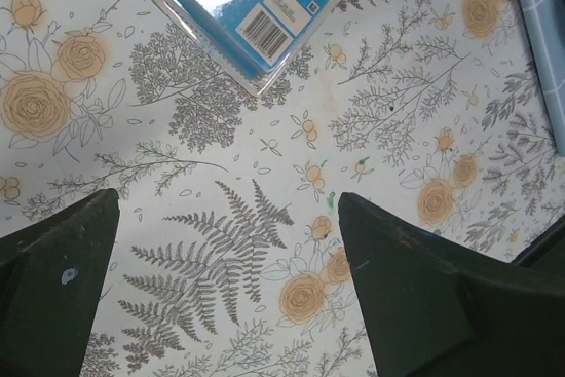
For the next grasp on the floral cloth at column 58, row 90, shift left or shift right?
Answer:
left
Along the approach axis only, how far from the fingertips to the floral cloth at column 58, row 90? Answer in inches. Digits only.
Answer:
4.0
